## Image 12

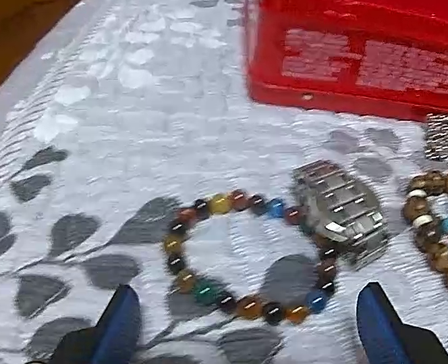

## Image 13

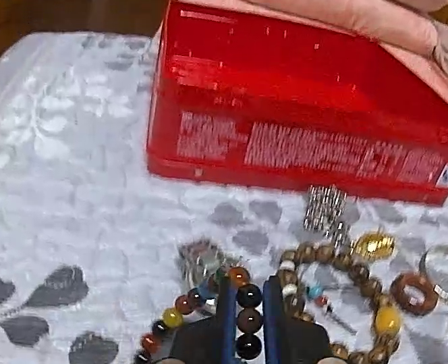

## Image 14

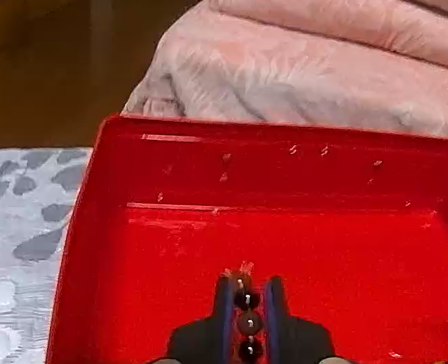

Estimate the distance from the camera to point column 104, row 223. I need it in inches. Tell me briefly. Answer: Looks like 8.5 inches.
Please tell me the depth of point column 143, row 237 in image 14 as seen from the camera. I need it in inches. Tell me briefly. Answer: Depth: 9.7 inches.
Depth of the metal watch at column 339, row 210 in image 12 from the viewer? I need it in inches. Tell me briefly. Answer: 5.8 inches from the camera.
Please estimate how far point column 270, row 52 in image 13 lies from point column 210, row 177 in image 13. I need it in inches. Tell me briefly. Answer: About 9.4 inches apart.
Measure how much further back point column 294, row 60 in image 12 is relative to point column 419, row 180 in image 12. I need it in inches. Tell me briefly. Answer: By about 1.5 inches.
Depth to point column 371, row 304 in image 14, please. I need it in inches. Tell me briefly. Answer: Estimated at 8.8 inches.
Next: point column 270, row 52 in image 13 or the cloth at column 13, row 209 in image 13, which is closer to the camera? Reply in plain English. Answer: The cloth at column 13, row 209 in image 13, by the look of it.
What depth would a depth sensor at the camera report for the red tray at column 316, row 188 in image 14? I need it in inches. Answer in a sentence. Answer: It's about 10.5 inches away.
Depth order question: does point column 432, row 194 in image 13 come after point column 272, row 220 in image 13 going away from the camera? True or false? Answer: true
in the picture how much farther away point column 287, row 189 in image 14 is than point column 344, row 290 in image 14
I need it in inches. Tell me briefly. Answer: 1.4 inches.
